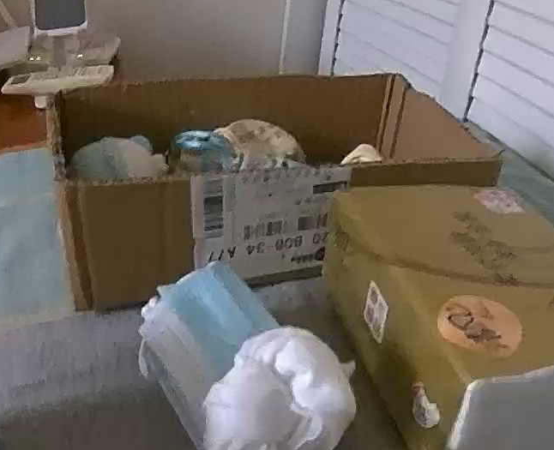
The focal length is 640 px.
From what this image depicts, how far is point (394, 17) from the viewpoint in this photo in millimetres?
809

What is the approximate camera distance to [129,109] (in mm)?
383

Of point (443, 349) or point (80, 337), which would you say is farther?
point (80, 337)

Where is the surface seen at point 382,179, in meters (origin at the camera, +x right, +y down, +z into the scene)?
(0.049, -0.022, 0.301)

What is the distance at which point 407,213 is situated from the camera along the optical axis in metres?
0.27

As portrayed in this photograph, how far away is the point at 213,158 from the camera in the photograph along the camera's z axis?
0.35 meters

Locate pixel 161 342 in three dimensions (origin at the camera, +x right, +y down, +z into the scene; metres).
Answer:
(-0.044, 0.043, 0.236)

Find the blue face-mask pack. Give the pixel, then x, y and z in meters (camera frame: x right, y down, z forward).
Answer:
[204,328], at (-0.028, 0.039, 0.241)

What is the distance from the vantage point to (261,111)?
41.0 centimetres

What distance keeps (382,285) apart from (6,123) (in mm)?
573

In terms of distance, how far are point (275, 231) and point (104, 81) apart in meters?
0.50

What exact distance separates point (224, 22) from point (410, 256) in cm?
85.3

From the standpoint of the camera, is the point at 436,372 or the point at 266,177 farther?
the point at 266,177

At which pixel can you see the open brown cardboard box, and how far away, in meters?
(135, 242), 0.280 meters

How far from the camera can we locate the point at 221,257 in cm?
29.9

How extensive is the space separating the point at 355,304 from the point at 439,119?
0.526 ft

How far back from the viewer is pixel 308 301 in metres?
0.31

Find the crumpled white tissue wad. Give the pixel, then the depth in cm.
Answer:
[280, 413], 18.9 cm

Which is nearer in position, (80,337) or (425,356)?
(425,356)

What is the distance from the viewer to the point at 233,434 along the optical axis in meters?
0.19
